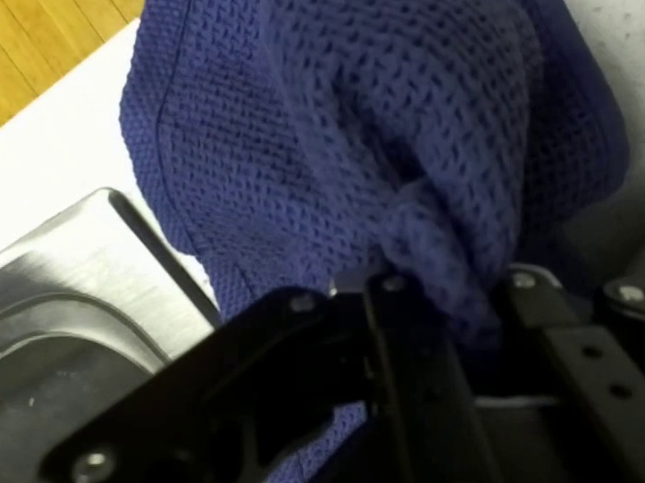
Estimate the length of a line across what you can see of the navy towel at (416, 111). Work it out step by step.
True size ≈ 15.5 cm
Opposite edges: (121, 111), (617, 111)
Size in the image = 617 − 121 = 496 px
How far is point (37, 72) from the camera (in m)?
1.195
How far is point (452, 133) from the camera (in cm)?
13.3
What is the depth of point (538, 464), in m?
0.084
